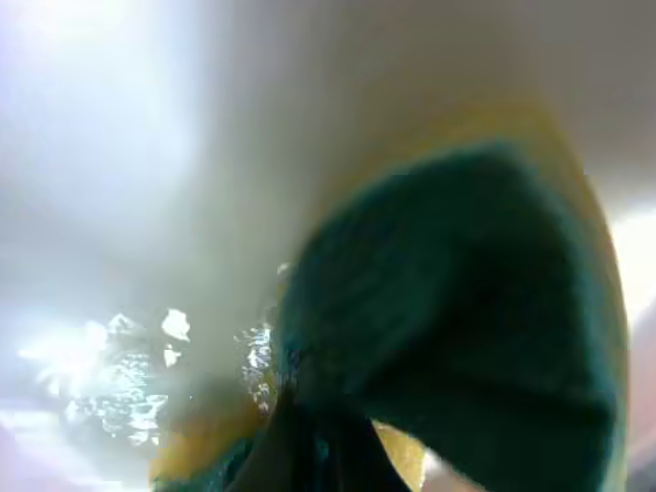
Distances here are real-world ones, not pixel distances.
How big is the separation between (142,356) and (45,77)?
2.33 inches

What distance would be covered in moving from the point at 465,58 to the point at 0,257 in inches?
3.53

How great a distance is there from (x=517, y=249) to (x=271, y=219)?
61 millimetres

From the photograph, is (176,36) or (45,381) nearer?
(176,36)

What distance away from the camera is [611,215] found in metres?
0.108

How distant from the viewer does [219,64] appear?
0.069m

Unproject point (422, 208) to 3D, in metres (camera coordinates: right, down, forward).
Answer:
(0.021, -0.008, 0.097)

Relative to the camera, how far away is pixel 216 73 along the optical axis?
0.069 m

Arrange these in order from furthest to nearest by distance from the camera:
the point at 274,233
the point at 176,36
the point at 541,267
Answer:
the point at 541,267 → the point at 274,233 → the point at 176,36

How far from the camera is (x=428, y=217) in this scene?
0.323 ft

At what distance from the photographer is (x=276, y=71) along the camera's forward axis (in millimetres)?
72

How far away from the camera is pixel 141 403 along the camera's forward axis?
0.103 m

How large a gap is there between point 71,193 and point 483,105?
7.7 cm

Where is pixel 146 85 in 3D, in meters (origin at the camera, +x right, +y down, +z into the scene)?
(-0.028, -0.025, 0.067)

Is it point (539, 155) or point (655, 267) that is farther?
point (655, 267)

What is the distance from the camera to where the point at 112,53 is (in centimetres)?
6.4

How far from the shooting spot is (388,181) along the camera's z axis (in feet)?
0.299
